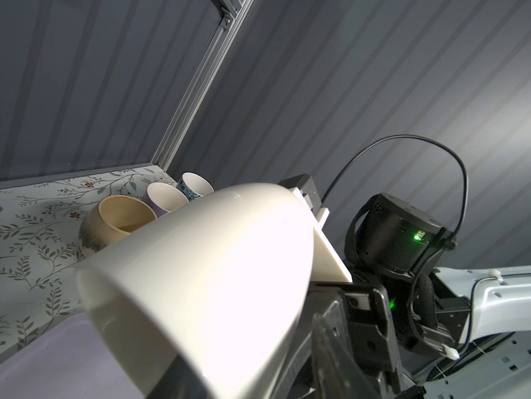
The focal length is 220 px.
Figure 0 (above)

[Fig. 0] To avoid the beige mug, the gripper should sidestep right.
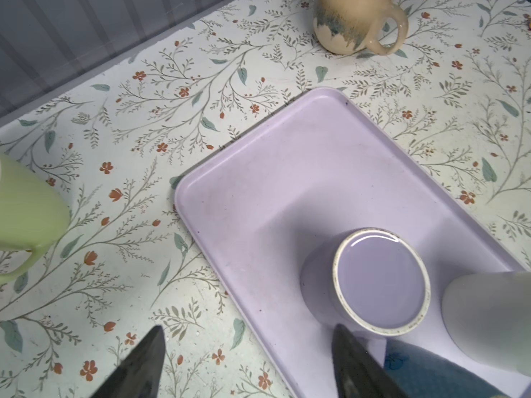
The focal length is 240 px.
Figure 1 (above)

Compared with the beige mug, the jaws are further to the left in the image.
